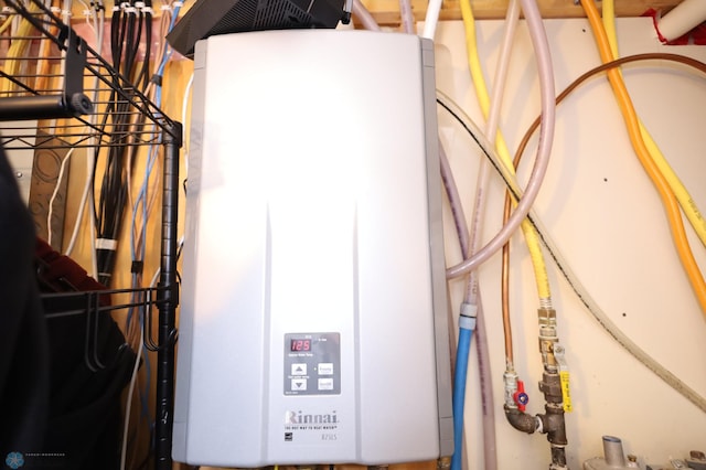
Please check if the gray metal casing's width goes beyond 50 cm. Reply YES or NO. NO.
how long is the thing, the gray metal casing
Report lengths in cm. 58.9
Q: distance between the gray metal casing at (314, 252) and the rinnai logo text at (310, 418)? Report lengths in cm. 21.5
Compute the real length of the rinnai logo text. Report lengths in cm. 6.8
